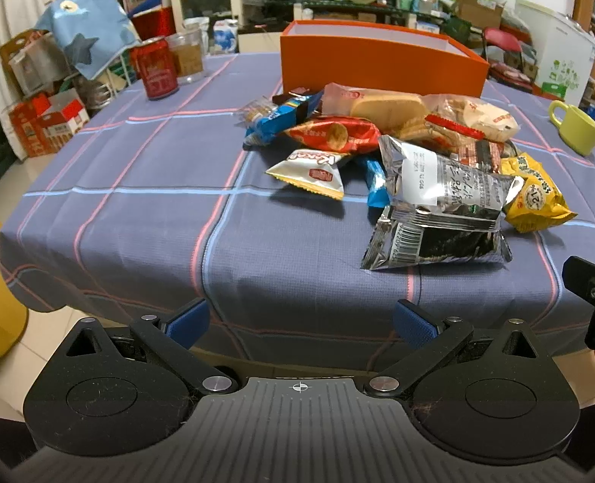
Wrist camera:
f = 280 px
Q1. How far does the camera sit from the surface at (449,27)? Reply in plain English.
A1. The distance between the lens and the surface at (449,27) is 1105 millimetres.

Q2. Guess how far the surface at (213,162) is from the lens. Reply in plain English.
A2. Looking through the camera, the surface at (213,162) is about 292 millimetres away.

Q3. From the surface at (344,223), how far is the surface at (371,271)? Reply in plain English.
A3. Measured point to point, the surface at (344,223) and the surface at (371,271) are 50 millimetres apart.

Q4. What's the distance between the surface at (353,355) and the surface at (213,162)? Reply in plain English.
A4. The segment joining the surface at (353,355) and the surface at (213,162) has a length of 246 millimetres.

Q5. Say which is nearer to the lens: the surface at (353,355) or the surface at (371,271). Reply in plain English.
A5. Between the surface at (353,355) and the surface at (371,271), the one closer to the camera is the surface at (371,271).

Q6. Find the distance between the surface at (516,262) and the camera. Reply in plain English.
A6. Looking through the camera, the surface at (516,262) is about 197 millimetres away.

